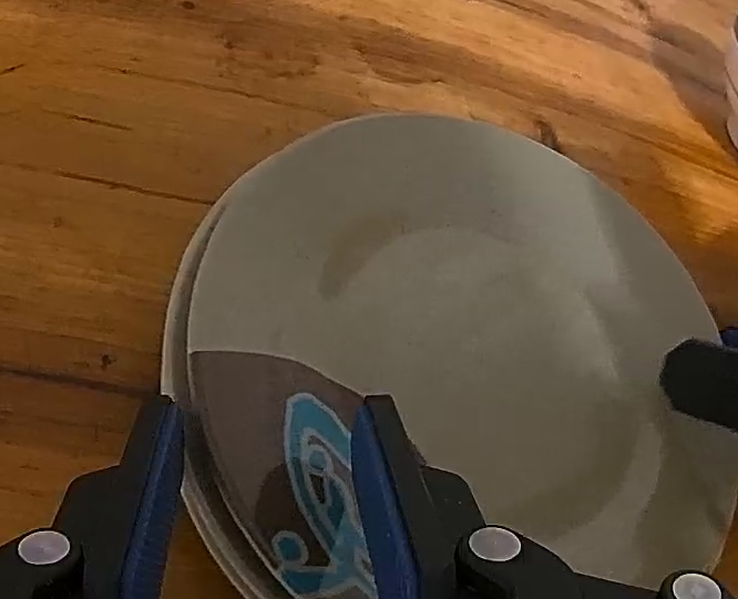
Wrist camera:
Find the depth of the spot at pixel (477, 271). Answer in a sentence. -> Seen from the camera, the spot at pixel (477, 271) lies at a depth of 18.0 cm.
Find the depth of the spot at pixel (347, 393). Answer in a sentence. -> Seen from the camera, the spot at pixel (347, 393) lies at a depth of 14.5 cm.
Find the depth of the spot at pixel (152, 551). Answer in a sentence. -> Seen from the camera, the spot at pixel (152, 551) lies at a depth of 8.4 cm.
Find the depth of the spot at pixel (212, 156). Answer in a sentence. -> Seen from the camera, the spot at pixel (212, 156) lies at a depth of 19.5 cm.
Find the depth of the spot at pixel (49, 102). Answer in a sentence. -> Seen from the camera, the spot at pixel (49, 102) lies at a depth of 18.3 cm.
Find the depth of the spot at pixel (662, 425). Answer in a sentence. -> Seen from the camera, the spot at pixel (662, 425) lies at a depth of 17.3 cm.
